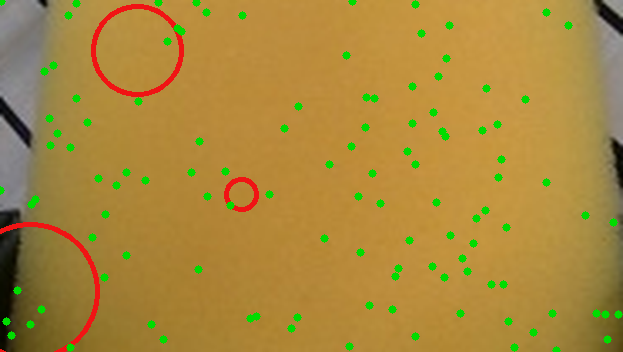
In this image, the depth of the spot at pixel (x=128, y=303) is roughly 7.7 centimetres.
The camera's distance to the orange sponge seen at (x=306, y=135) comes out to 8.2 centimetres.
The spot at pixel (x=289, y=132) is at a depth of 8.2 centimetres.
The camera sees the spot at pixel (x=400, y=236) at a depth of 8.0 centimetres.
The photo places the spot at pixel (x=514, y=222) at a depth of 8.1 centimetres.
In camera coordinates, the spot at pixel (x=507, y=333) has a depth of 7.9 centimetres.
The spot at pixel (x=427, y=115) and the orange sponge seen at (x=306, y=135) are 1.4 centimetres apart.
